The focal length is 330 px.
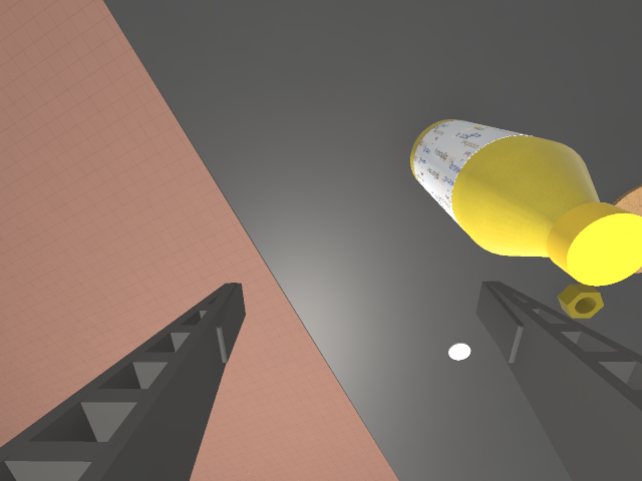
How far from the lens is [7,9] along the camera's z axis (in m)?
0.785

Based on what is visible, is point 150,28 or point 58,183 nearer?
point 150,28

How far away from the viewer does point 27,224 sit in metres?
1.018

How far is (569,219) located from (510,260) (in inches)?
9.42

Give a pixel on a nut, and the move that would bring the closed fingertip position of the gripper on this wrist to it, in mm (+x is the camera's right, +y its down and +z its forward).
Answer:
(585, 305), offset (269, 49, 237)

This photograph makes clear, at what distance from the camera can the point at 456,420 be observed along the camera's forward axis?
44.2 cm

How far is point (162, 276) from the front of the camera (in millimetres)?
1076

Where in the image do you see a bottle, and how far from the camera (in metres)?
[527, 199], 0.148 metres

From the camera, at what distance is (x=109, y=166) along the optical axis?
933mm

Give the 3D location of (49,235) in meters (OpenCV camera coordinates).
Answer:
(-0.849, -0.014, 1.031)

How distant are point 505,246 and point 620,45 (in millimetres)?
233

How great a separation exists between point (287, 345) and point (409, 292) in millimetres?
900

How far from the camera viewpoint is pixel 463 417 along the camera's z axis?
1.441 ft

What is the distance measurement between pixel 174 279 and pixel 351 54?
99.4 cm

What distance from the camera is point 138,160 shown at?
0.922 metres

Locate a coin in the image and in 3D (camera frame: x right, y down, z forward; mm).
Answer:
(459,351), at (165, 132, 391)

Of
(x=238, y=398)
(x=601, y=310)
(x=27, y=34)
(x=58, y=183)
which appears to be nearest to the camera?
(x=601, y=310)

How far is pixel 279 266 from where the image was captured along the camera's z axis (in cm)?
35.5

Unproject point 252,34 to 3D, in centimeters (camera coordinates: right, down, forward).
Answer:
(-5.6, -16.7, 26.8)

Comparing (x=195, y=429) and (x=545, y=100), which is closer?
(x=195, y=429)
